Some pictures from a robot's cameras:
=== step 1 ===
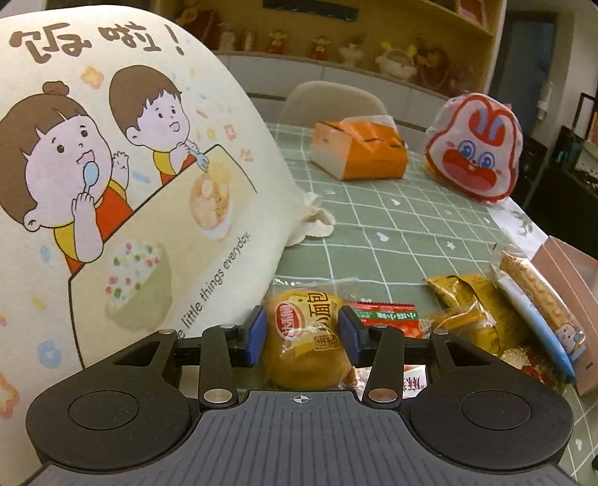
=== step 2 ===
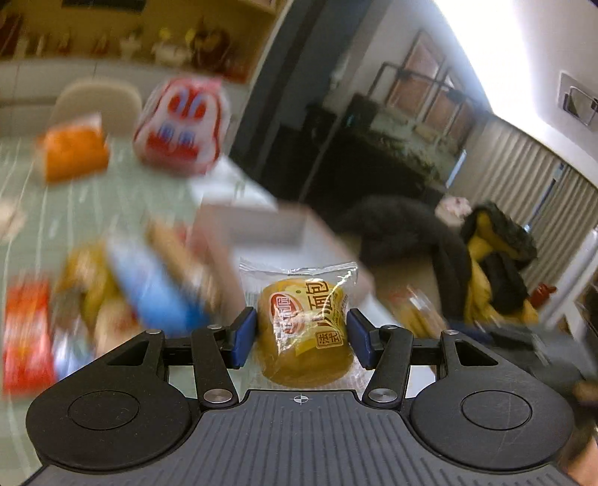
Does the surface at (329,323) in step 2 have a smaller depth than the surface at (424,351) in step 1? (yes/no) no
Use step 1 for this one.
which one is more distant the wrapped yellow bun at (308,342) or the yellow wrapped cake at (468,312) the yellow wrapped cake
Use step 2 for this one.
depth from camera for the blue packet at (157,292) 245 millimeters
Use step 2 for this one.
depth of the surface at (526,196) 3279 millimeters
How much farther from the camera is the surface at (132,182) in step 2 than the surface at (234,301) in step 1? 306 millimeters
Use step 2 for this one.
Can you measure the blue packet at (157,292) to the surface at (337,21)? 3110 millimeters
